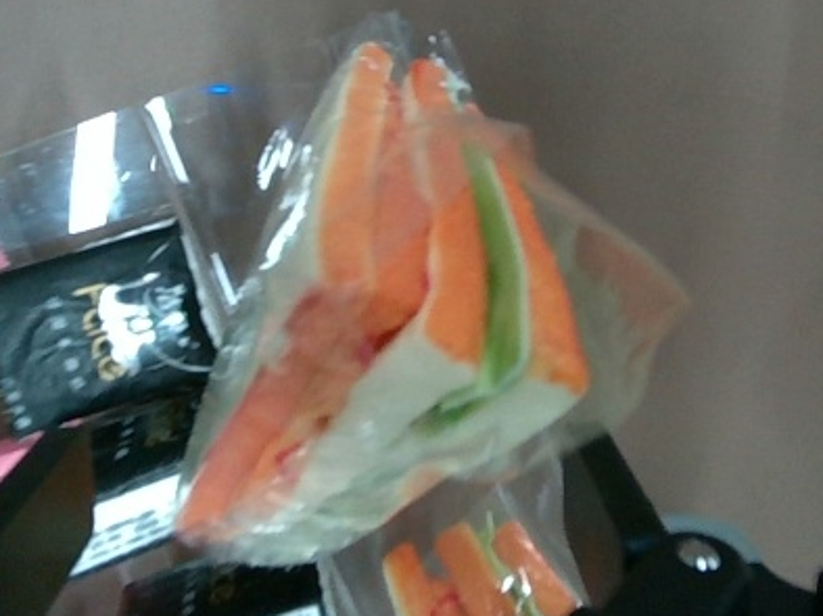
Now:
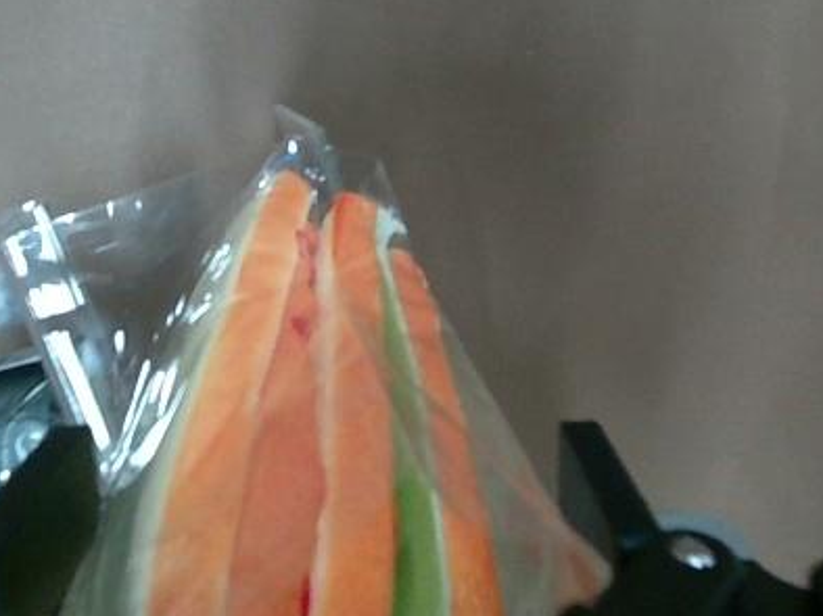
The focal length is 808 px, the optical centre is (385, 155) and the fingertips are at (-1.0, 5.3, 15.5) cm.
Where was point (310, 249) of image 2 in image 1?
[394, 98]
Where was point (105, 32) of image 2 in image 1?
out of view
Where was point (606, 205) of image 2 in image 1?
[630, 123]
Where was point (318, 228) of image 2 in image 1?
[399, 85]
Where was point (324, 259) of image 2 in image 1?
[411, 97]
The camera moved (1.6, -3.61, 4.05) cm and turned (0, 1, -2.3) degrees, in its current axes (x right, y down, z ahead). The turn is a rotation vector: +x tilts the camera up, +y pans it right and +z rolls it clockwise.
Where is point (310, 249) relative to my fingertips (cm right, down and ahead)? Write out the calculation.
Match in image 1: (394, 98)
Lens distortion: small
With the camera's turn undone = (394, 98) rotated by (0, -1, 2.3) degrees = (382, 98)
Disparity in y = 98 − 249 = -151 px
Pixels from centre = 98 − 155 = -57 px
Depth = (focal length × move down − pixels from centre × move ahead) ÷ disparity = (808 × (-3.61) − (-57) × 4.05) ÷ (-151) = (-2916.88 − (-230.85)) ÷ (-151) = -2686.03 ÷ (-151) = 17.8 cm
Right of the camera = (x − centre x) × depth ÷ focal length = (310 − 385) × 17.8 ÷ 808 = -1.7 cm
Down from the camera = (y − centre y) × depth ÷ focal length = (249 − 155) × 17.8 ÷ 808 = 2.1 cm
Offset = (right, down, depth) − fingertips = (-1.7, 2.1, 17.8) − (-1.0, 5.3, 15.5) = (-0.7, -3.2, 2.3) cm
Is that point where the fingertips would close? no
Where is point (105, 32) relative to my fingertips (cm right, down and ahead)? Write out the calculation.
Match in image 1: out of view, so can't triangulate
Depth by eye ≈ 32.1 cm
Right of the camera = (x − centre x) × depth ÷ focal length = (105 − 385) × 32.1 ÷ 808 = -11.1 cm
Down from the camera = (y − centre y) × depth ÷ focal length = (32 − 155) × 32.1 ÷ 808 = -4.9 cm
Offset = (right, down, depth) − fingertips = (-11.1, -4.9, 32.1) − (-1.0, 5.3, 15.5) = (-10.1, -10.2, 16.6) cm
Is that point where the fingertips would close? no
